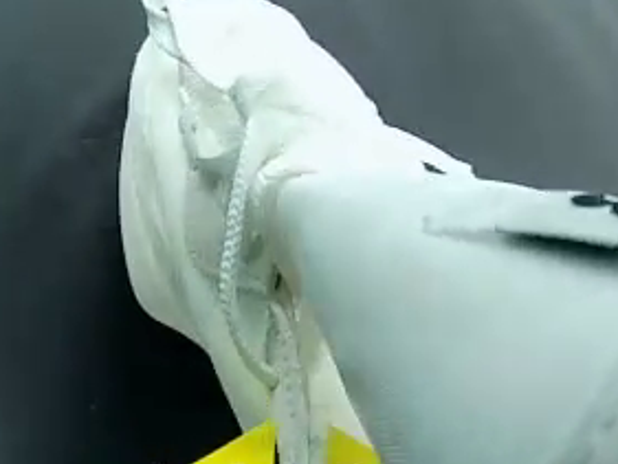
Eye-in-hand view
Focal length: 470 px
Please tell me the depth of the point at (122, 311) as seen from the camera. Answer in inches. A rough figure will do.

About 7in

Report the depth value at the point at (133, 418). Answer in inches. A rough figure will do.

About 6in

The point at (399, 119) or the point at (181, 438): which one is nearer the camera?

The point at (181, 438)

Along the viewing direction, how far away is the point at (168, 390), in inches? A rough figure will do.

About 7in

